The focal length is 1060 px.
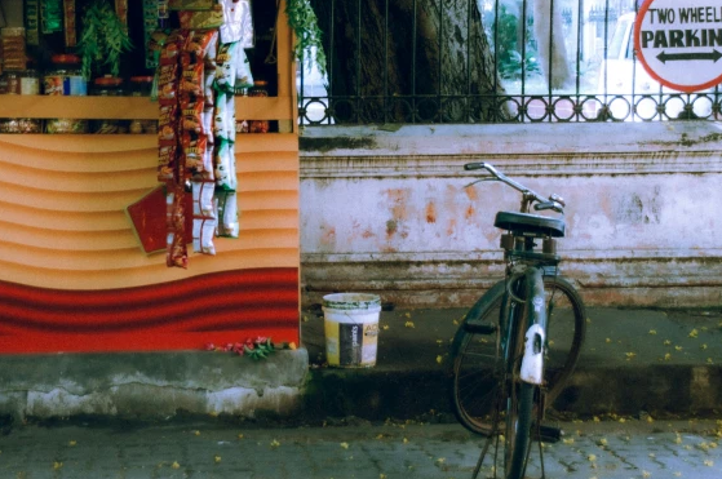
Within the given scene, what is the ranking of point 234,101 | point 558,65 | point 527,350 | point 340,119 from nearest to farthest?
point 527,350
point 234,101
point 340,119
point 558,65

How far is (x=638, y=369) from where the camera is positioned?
6.12m

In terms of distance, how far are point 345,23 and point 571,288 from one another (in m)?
3.13

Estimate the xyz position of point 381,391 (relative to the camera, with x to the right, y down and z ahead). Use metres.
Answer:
(0.11, 0.85, 5.95)

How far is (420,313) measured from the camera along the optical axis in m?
7.26

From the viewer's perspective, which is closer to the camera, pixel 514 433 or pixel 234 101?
pixel 514 433

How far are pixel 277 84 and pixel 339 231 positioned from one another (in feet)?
5.45

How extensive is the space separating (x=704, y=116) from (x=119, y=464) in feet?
15.6

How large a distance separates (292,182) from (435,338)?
147 cm

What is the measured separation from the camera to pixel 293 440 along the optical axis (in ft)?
18.1

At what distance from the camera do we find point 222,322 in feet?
19.3

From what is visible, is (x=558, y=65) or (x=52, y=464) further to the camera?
(x=558, y=65)

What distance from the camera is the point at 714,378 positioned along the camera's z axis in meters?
6.18

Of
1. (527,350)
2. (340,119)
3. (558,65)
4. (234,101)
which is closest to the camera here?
(527,350)

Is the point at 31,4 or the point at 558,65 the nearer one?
the point at 31,4

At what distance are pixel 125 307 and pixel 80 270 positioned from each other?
1.05ft

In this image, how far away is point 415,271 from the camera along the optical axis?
7.35 m

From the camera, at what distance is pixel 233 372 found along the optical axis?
5.83 meters

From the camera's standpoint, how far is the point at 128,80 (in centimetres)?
582

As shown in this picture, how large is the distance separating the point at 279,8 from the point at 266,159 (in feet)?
2.70

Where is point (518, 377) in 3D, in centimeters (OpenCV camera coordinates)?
(69, 60, 467)

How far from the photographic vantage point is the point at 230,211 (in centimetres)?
542

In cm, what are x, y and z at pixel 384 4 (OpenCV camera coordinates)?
(17, -174, 780)
